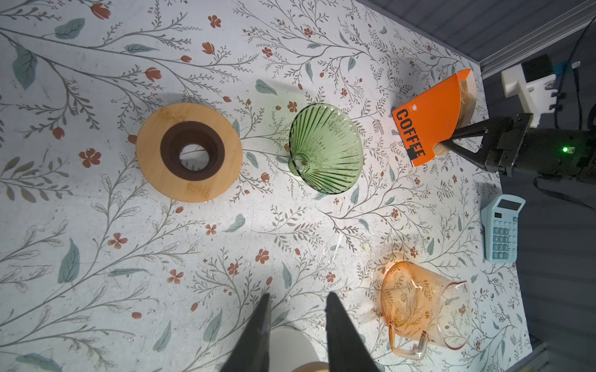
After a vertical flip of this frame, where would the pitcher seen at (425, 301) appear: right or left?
right
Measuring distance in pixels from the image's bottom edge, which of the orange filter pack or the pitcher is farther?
the orange filter pack
